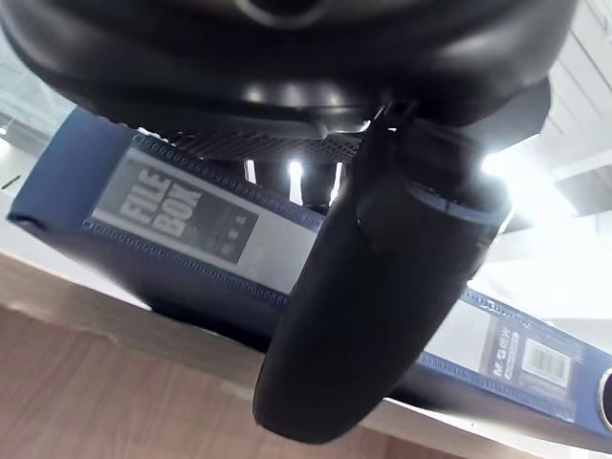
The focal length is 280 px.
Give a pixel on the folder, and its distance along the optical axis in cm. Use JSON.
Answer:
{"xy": [86, 177], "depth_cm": 8.8}

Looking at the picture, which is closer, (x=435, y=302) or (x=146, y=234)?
(x=435, y=302)

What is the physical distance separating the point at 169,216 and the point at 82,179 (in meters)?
0.029

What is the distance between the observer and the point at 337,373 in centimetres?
6.0

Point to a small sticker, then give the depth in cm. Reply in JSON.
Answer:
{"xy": [533, 359], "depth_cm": 12.9}

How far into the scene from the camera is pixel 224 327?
0.113 metres

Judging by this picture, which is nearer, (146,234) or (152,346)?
(146,234)

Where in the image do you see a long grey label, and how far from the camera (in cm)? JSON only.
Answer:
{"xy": [190, 211], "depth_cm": 8.9}

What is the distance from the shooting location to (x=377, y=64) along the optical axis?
39 millimetres

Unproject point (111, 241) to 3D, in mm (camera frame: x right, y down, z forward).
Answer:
(-63, -1, 88)

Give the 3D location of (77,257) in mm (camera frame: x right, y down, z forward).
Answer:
(-80, 5, 96)

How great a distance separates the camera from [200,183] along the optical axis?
0.090 m

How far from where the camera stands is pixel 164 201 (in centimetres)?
9.0

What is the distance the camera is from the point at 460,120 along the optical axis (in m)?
0.047

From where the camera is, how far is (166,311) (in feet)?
0.380

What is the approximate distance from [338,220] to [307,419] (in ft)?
0.159

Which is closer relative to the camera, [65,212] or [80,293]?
[65,212]

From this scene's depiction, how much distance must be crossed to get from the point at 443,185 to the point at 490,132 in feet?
0.049

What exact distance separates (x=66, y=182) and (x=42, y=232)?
0.017m

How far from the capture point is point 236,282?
0.301 feet
